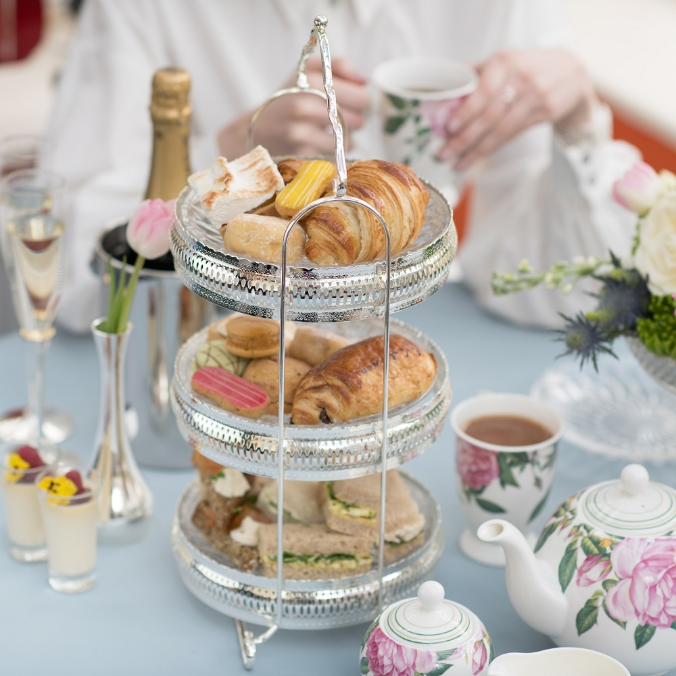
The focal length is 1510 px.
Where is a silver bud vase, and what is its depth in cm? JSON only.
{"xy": [117, 448], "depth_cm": 124.2}
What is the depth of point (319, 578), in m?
1.127
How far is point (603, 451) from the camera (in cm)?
135.5
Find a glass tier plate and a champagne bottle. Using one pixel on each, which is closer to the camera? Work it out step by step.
Glass tier plate: pixel (307, 276), depth ≈ 100.7 cm
Champagne bottle: pixel (170, 134), depth ≈ 129.1 cm
Comparison: 100.7 < 129.1
Closer to the camera: glass tier plate
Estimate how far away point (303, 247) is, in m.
1.030
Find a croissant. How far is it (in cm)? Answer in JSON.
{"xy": [361, 381], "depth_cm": 107.0}
